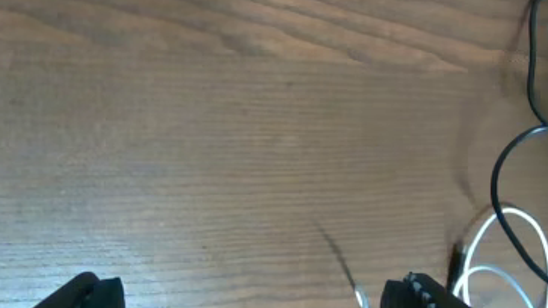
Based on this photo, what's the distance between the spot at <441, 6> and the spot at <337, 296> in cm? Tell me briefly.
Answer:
My estimate is 23.4 centimeters.
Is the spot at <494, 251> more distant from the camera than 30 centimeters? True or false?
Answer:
true
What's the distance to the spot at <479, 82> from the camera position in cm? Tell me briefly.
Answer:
The spot at <479, 82> sits about 40.1 centimeters away.
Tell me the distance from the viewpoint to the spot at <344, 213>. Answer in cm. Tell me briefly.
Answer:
Around 34.7 centimeters.
